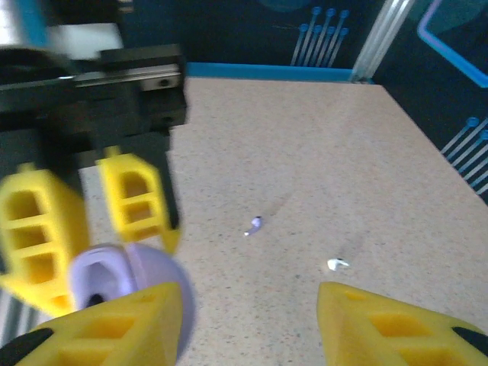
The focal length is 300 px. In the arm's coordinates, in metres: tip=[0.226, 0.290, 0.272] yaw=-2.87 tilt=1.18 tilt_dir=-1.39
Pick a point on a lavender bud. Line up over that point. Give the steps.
Lavender bud: at (254, 224)
Spot straight below the gripper: below the image
Offset right in the image ≈ 0.063 m
Offset up in the image ≈ 0.199 m
Image right, in the arm's axes = (cos(yaw), sin(yaw)) = (cos(-2.87), sin(-2.87)) = (-0.963, -0.268)
Image up, in the arm's axes = (-sin(yaw), cos(yaw)) = (0.268, -0.963)
Move = offset right × image right + offset up × image up = 0.063 × (-0.963, -0.268) + 0.199 × (0.268, -0.963) = (-0.007, -0.209) m
Goal = tip + move = (0.226, 0.290) + (-0.007, -0.209) = (0.219, 0.081) m
Length of the move = √((-0.007)² + (-0.209)²) = 0.209 m
Lined up before the move (within 0.02 m)? 0.209 ≥ 0.02, so no
